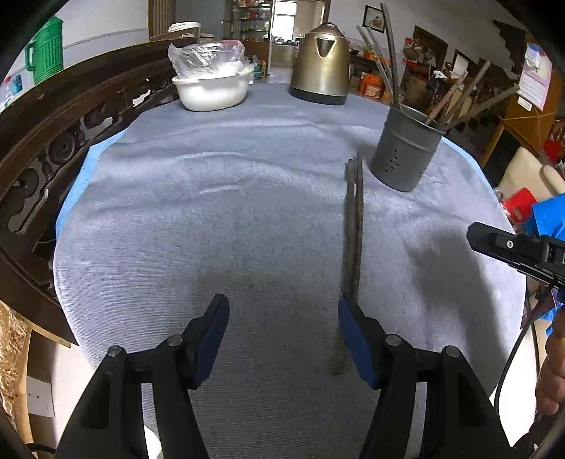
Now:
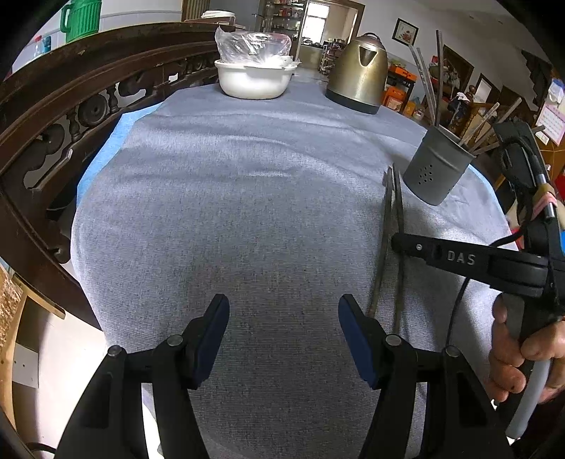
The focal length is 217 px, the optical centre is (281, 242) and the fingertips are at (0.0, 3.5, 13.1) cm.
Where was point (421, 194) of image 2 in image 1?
[390, 182]
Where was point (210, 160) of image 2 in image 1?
[165, 184]
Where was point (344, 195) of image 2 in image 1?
[298, 198]
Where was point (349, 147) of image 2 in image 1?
[309, 145]
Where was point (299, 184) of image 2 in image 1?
[249, 195]
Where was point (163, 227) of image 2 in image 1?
[124, 258]
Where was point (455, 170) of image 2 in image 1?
[423, 150]
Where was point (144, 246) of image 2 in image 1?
[110, 278]
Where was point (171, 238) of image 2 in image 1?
[131, 268]
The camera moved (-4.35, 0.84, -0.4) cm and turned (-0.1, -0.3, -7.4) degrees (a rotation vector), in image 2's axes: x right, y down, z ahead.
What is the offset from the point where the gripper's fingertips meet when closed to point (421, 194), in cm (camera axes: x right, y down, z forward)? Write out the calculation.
In image 1: (390, 182)
Lens distortion: too large to triangulate
Estimated depth ≈ 25.1 cm
Right of the camera ≈ 19.3 cm
Down from the camera ≈ -6.7 cm
Offset = (right, down, depth) - fingertips = (19.3, -6.7, 25.1) - (0.0, 3.5, 13.1) = (19.3, -10.2, 12.0) cm
If I closed now, would that point be between the fingertips? no
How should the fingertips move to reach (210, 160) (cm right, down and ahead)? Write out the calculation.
In image 1: (165, 184)
Lens distortion: too large to triangulate
Estimated depth ≈ 22.6 cm
Right of the camera ≈ -8.1 cm
Down from the camera ≈ -9.3 cm
Offset = (right, down, depth) - fingertips = (-8.1, -9.3, 22.6) - (0.0, 3.5, 13.1) = (-8.1, -12.8, 9.5) cm
If I closed now, would that point be between the fingertips? no
